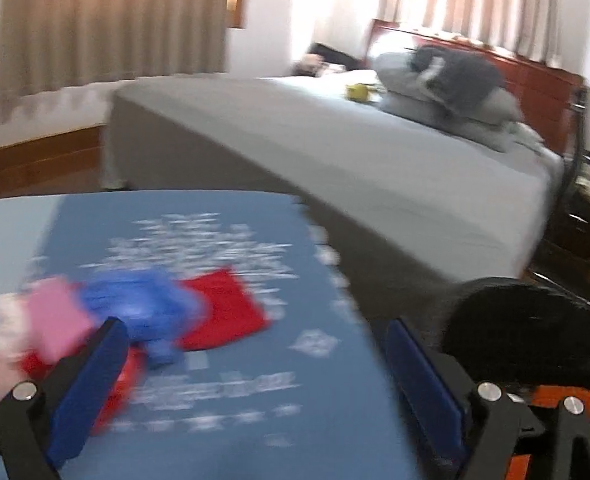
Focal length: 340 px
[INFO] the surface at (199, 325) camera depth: 0.253 m
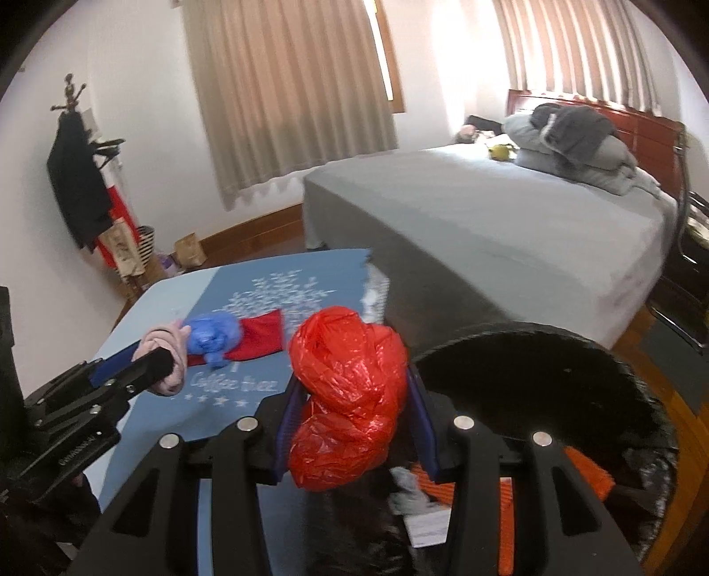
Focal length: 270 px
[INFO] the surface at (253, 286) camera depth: 0.460 m
